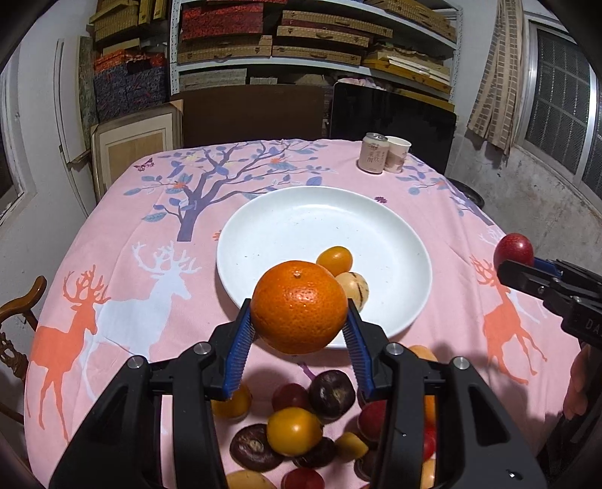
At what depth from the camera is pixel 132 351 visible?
0.172 meters

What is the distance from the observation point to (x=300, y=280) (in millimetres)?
101

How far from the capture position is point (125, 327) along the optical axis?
0.187 meters

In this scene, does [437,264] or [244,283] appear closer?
[244,283]

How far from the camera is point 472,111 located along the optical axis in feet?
3.587

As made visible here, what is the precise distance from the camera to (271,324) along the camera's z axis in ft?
0.302

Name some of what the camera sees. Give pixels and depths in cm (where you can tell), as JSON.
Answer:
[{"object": "pale striped fruit", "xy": [353, 284], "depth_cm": 21.8}, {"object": "white plate", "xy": [286, 229], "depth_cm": 32.1}, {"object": "wooden chair", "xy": [19, 312]}]

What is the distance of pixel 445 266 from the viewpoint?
0.296 metres

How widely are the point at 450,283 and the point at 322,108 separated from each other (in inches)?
50.34

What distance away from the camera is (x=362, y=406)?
162 millimetres

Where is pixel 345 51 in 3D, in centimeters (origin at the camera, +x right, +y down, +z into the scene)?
(28.6, -117.6, 98.9)

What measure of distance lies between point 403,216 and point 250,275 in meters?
0.295

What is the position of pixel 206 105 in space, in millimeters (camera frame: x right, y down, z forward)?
(-511, -797, 1049)

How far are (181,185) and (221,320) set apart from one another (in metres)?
0.321

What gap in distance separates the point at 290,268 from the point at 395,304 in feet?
0.581

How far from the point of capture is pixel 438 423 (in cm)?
5.1

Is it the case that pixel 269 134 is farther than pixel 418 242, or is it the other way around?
pixel 269 134

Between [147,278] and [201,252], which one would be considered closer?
[147,278]
